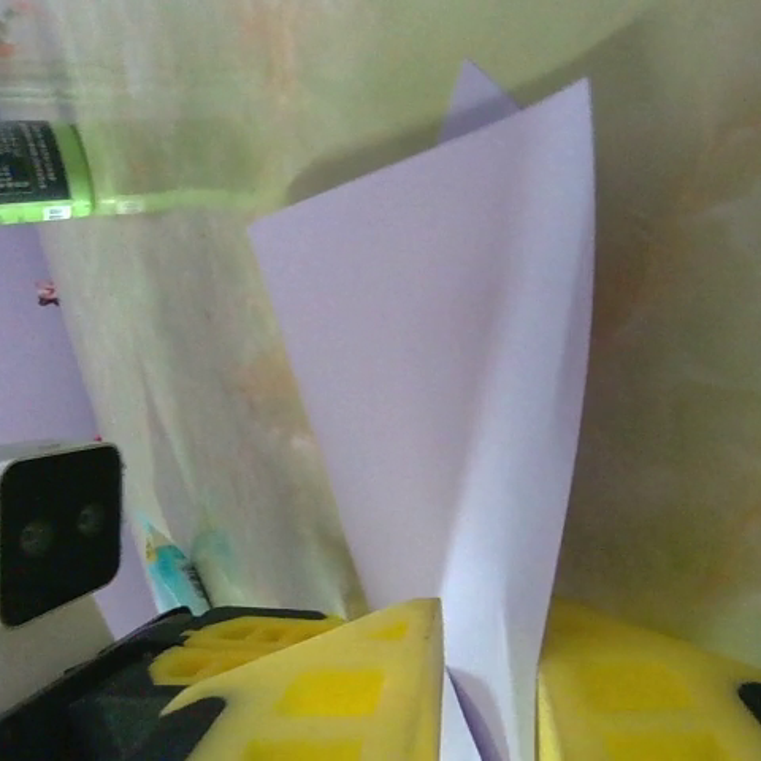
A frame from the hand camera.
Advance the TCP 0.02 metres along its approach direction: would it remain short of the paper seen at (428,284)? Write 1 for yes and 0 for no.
1

